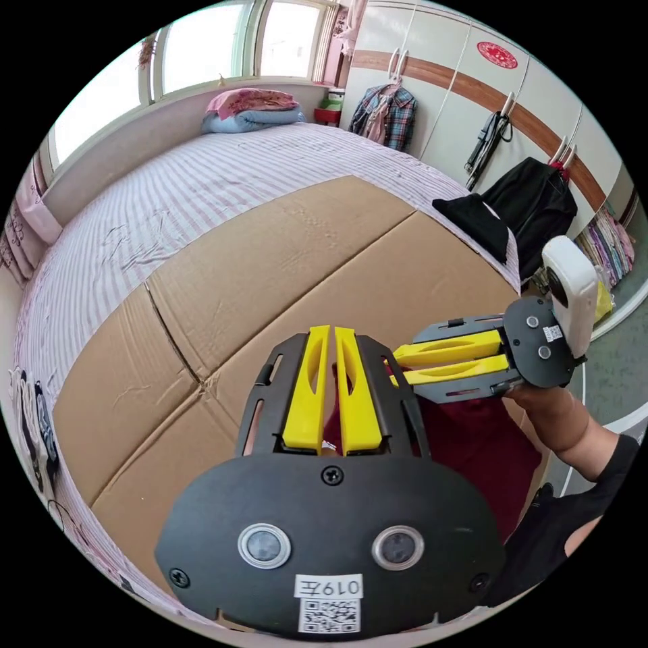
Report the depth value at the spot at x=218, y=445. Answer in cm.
It's about 20.9 centimeters away.
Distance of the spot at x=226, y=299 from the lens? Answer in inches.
Around 11.8 inches.
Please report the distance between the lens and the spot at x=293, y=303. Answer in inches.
Depth: 12.4 inches.
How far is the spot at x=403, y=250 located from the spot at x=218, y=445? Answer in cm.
Best guess: 52.3 centimeters.
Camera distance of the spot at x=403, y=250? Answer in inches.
Around 16.2 inches.
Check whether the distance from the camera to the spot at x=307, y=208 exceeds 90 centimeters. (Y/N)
N
